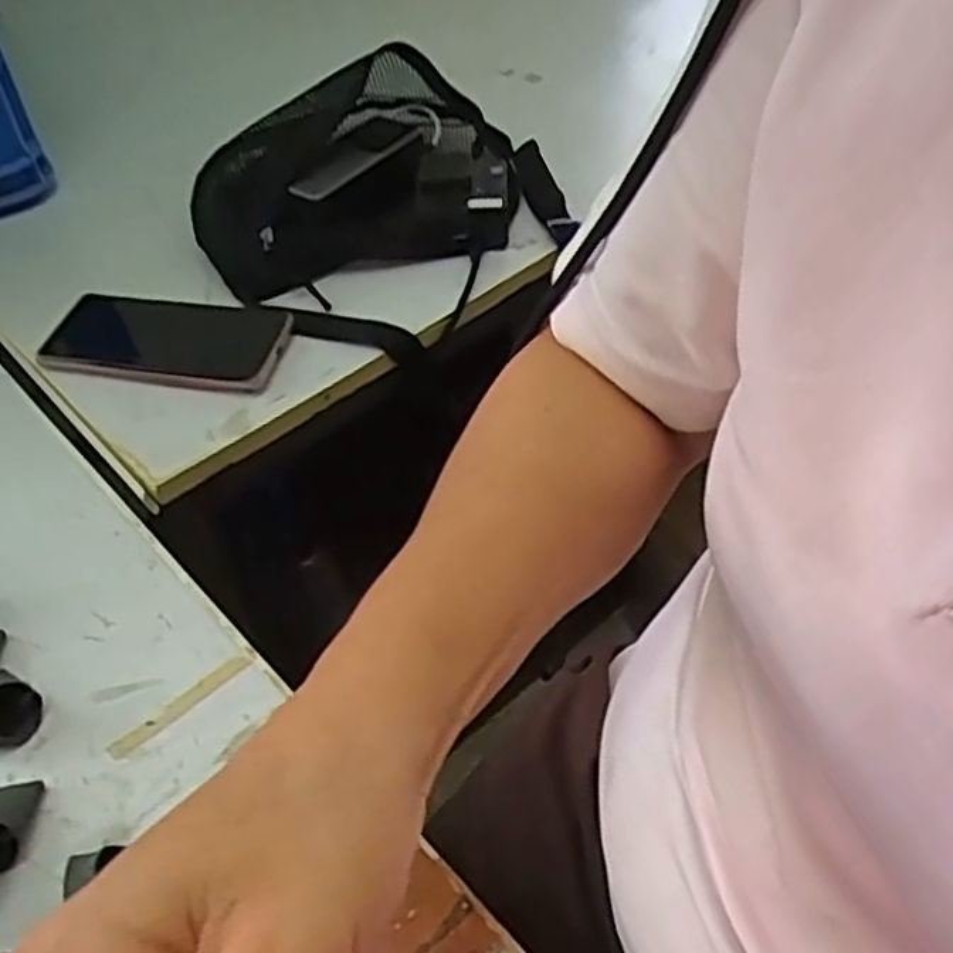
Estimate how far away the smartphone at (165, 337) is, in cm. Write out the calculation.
Edges: (52, 334), (283, 353)
True span across the view: about 15.5 cm
Span in the image = sqrt((283 - 52)^2 + (353 - 334)^2) = 232 px
Focal length: about 900 px
Distance = focal length * true span / span in the image = 900 * 15.5 / 232 = 60.1 cm
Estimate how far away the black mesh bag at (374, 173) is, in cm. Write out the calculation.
Edges: (190, 213), (510, 142)
True span across the view: about 24.6 cm
Span in the image = sqrt((510 - 190)^2 + (213 - 142)^2) = 328 px
Distance = focal length * true span / span in the image = 900 * 24.6 / 328 = 67.5 cm
